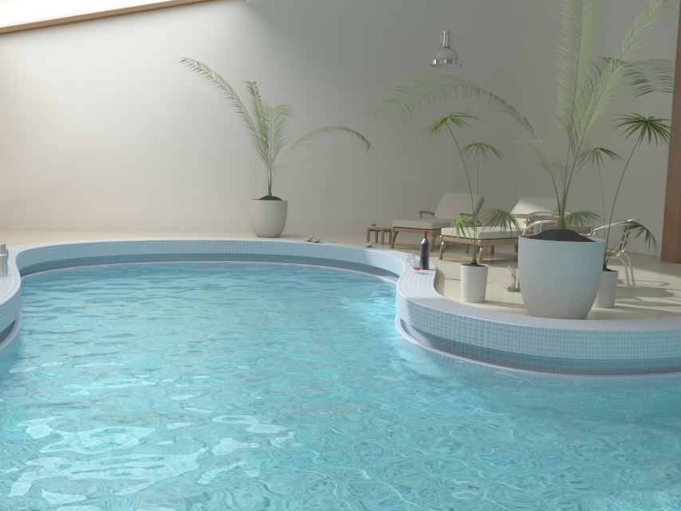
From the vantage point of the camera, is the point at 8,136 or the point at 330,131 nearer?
the point at 8,136

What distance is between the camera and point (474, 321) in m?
5.16

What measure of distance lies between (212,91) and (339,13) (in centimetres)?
282

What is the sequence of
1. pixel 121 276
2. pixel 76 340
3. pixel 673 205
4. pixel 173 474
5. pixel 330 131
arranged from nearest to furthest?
pixel 173 474
pixel 76 340
pixel 121 276
pixel 673 205
pixel 330 131

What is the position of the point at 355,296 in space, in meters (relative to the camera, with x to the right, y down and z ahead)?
(0.17, 0.46, 7.94)

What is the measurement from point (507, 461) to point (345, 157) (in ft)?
34.7

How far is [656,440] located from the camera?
12.1ft

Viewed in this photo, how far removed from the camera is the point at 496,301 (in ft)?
20.8

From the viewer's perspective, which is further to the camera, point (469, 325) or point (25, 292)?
point (25, 292)

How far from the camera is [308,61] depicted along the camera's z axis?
517 inches

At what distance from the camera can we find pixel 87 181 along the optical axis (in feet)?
40.5

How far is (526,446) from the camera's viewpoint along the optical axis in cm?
358

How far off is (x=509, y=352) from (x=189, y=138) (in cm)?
903

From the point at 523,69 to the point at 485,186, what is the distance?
2499 millimetres

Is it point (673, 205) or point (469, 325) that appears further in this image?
point (673, 205)

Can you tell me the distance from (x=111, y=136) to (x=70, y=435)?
9650 millimetres

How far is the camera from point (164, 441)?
353cm

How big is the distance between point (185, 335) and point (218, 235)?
6.54 meters

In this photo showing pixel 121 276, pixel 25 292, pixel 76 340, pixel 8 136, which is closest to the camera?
pixel 76 340

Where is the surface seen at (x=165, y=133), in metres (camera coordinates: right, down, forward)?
(-3.11, -2.18, 12.60)

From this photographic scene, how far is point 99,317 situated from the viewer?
21.2ft

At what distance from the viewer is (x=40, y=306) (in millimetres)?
6868

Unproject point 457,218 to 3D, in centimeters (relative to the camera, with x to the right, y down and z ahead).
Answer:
(107, -34, 640)
